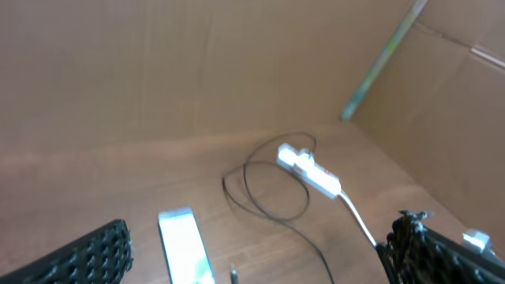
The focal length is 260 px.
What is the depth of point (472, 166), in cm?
80.8
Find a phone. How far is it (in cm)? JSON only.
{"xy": [190, 270], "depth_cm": 47.9}
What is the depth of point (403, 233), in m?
0.088
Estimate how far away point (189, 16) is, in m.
0.550
